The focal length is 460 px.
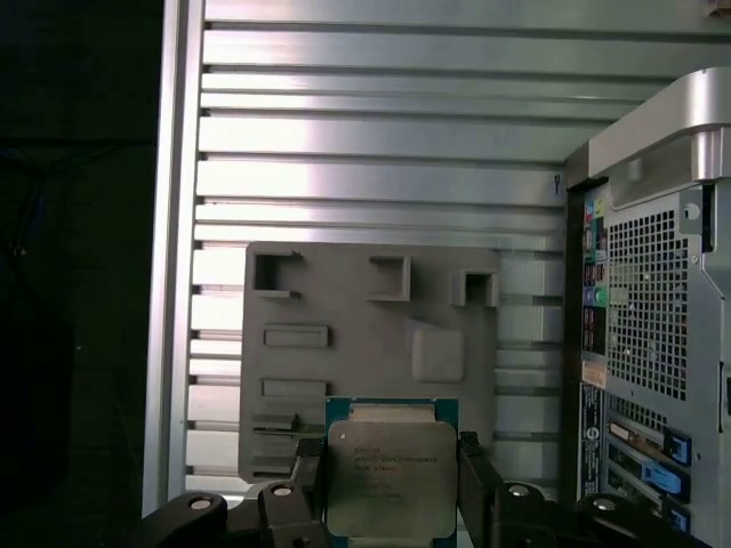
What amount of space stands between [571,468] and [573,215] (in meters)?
0.214

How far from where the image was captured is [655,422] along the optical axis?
28.4 cm

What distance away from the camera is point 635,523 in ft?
0.326

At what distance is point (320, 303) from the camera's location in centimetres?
39.3

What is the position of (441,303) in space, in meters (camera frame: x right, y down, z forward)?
(0.067, 0.021, 0.392)

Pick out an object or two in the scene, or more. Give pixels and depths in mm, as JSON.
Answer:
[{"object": "computer case", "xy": [651, 297], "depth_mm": 286}, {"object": "grey fixture", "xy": [366, 344], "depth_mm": 391}, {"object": "cpu", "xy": [391, 494], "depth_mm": 148}]

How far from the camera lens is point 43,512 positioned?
4.065 ft

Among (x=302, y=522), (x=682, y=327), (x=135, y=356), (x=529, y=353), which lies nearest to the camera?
(x=302, y=522)

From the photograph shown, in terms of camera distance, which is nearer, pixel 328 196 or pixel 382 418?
pixel 382 418

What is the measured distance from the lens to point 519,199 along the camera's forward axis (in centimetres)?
40.0

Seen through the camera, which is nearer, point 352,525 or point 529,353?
point 352,525

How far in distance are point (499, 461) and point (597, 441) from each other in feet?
0.271

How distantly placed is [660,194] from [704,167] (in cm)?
4.2

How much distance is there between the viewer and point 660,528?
0.320 feet

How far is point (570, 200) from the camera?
38.1cm

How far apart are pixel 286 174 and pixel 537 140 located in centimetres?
22.5

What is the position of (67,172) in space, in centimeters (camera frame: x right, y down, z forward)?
(-83.5, -29.9, 126.8)

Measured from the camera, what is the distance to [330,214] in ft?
1.320
